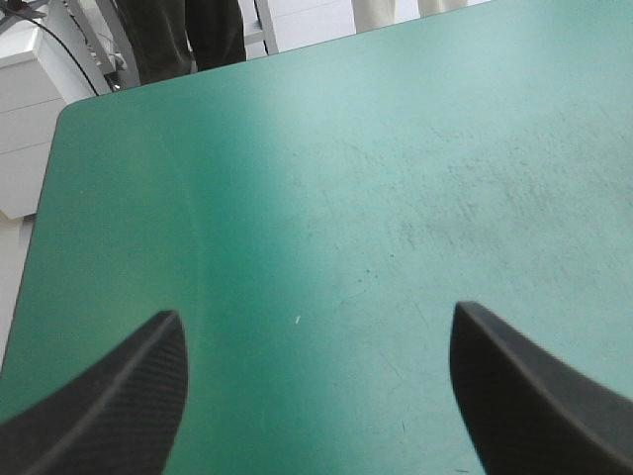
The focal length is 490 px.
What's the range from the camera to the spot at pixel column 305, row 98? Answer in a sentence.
Seen from the camera, the spot at pixel column 305, row 98 lies at a depth of 67.0 centimeters.
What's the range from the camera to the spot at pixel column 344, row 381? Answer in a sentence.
Seen from the camera, the spot at pixel column 344, row 381 lies at a depth of 41.7 centimeters.
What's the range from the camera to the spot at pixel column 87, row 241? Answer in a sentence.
Seen from the camera, the spot at pixel column 87, row 241 lies at a depth of 56.3 centimeters.
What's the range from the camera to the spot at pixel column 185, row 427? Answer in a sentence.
Seen from the camera, the spot at pixel column 185, row 427 lies at a depth of 41.3 centimeters.
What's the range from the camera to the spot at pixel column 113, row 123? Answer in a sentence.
Seen from the camera, the spot at pixel column 113, row 123 lies at a depth of 69.8 centimeters.
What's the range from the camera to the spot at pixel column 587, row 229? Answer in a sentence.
Seen from the camera, the spot at pixel column 587, row 229 lies at a depth of 47.6 centimeters.
